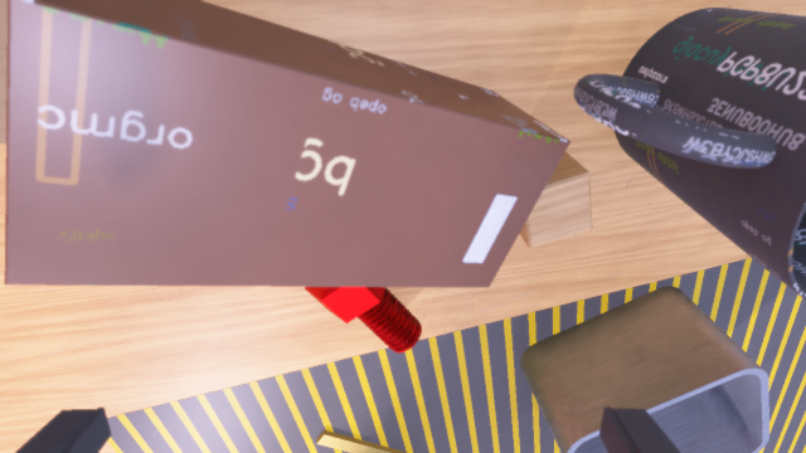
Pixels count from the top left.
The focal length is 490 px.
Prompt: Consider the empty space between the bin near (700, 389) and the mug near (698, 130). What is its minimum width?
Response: 7.4 cm.

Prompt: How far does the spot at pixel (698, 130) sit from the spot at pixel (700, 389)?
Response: 15.4 cm.

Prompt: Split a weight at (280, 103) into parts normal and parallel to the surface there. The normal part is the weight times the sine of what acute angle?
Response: 73 deg.

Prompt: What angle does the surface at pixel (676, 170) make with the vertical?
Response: 3 deg.

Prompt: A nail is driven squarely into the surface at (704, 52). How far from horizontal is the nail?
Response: 3 deg.

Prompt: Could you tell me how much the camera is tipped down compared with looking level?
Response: 58 deg.

